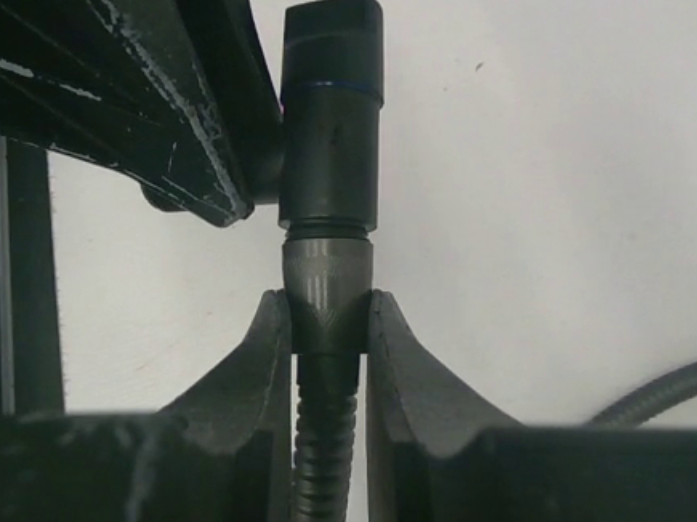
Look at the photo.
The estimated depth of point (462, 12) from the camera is 39.7 cm.
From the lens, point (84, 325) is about 33.5 cm away.
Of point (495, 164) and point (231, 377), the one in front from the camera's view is point (231, 377).
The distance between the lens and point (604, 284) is 31.6 cm.
